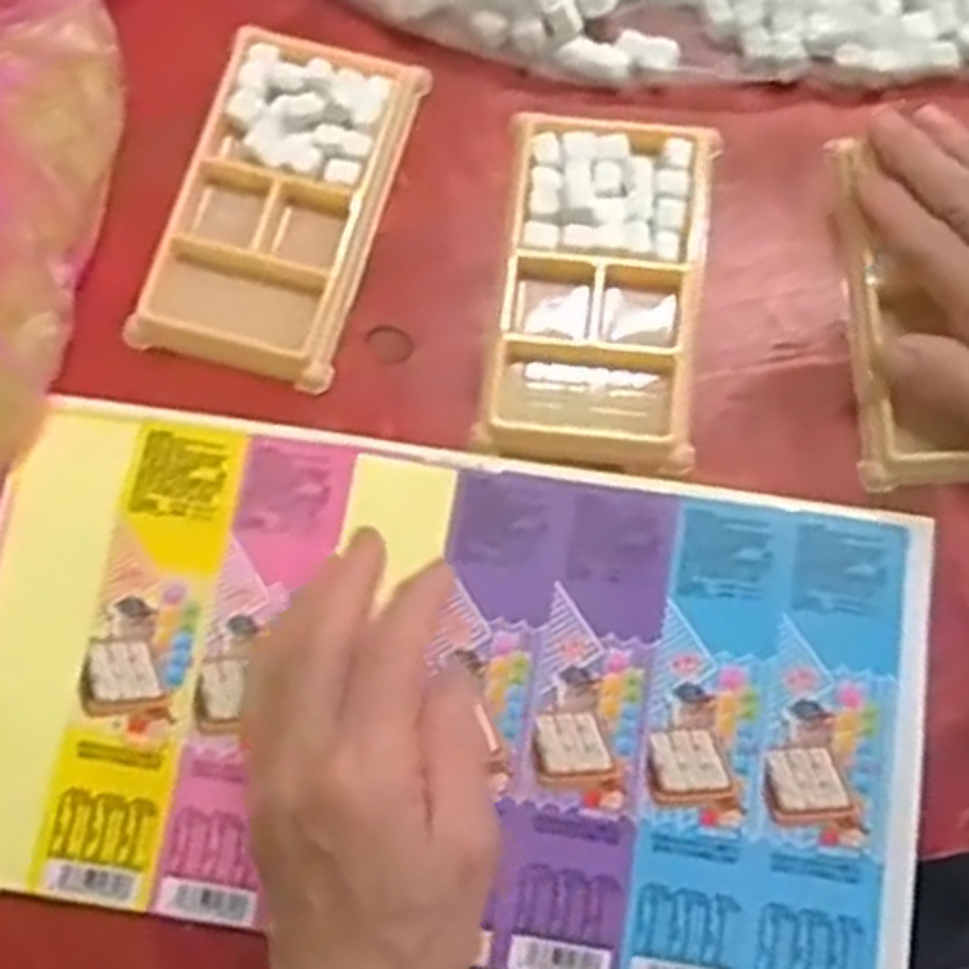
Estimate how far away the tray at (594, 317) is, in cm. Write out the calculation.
Opposite edges: (617, 119), (585, 466)
Physical size ≈ 13.1 cm
Size in pixels = √((617 - 585)² + (466 - 119)²) = 348 px
Focal length ≈ 1180 px
Depth = focal length × physical size / size in pixels = 1180 × 13.1 / 348 = 44.4 cm
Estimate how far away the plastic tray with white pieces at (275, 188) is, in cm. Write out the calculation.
Opposite edges: (331, 46), (223, 366)
Physical size ≈ 13.1 cm
Size in pixels = √((331 - 223)² + (366 - 46)²) = 338 px
Depth = focal length × physical size / size in pixels = 1180 × 13.1 / 338 = 45.7 cm
